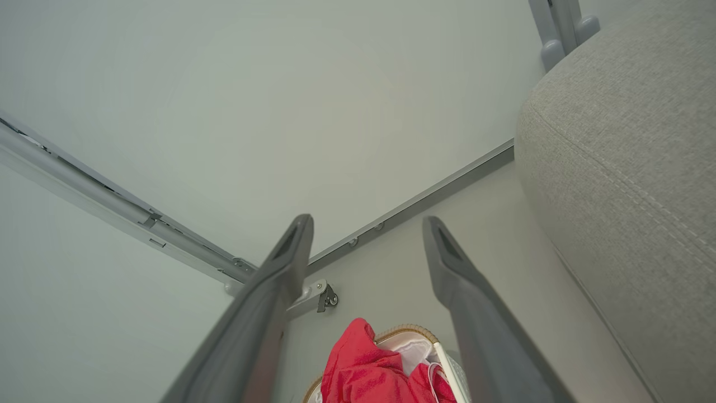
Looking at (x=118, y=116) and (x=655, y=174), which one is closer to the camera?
(x=655, y=174)

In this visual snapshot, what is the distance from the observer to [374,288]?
0.731 m

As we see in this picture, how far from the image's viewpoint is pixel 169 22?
0.461 meters

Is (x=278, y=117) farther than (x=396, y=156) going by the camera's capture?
No

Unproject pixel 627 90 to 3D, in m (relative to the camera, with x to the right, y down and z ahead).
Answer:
(0.221, -0.090, 0.215)

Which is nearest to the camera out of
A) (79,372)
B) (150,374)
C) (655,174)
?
(655,174)

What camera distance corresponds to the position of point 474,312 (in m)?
0.069

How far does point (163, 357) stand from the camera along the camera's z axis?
21.60 inches

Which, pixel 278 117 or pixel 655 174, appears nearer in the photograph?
pixel 655 174

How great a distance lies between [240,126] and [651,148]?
2.063 feet

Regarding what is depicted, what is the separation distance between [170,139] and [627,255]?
0.758 metres

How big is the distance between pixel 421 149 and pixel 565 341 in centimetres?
44.3

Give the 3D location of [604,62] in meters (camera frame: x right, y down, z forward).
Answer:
(0.231, -0.130, 0.247)

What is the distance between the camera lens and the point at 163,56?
1.623ft

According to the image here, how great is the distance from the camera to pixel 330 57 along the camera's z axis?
1.701ft

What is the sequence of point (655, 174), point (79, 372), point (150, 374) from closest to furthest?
point (655, 174)
point (79, 372)
point (150, 374)

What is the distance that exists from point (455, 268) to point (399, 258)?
678 mm

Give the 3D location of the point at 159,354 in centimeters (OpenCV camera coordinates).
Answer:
(-40.7, 31.5, 54.7)

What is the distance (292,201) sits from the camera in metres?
0.729

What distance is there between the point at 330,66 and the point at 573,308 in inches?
23.44

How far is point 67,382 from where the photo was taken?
1.375 ft

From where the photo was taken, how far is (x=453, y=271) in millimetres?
80

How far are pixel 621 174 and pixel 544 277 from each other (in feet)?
1.160
